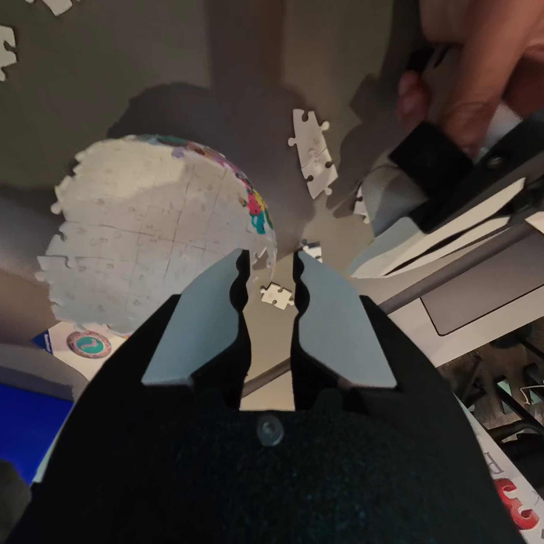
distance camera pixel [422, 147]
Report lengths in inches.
That's 4 in.
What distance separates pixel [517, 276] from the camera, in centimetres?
28 cm from the camera.
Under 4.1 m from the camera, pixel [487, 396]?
Yes.
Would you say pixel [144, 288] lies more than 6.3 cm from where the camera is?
Yes.
